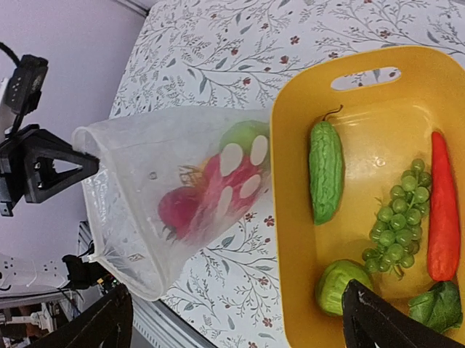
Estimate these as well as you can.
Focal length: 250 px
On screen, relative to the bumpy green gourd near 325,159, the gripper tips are lower.
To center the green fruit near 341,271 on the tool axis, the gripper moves 12 centimetres right and 12 centimetres down.
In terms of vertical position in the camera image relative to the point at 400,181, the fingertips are further down.
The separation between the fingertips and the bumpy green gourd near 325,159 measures 23 centimetres.
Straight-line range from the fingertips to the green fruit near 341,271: 20 centimetres.
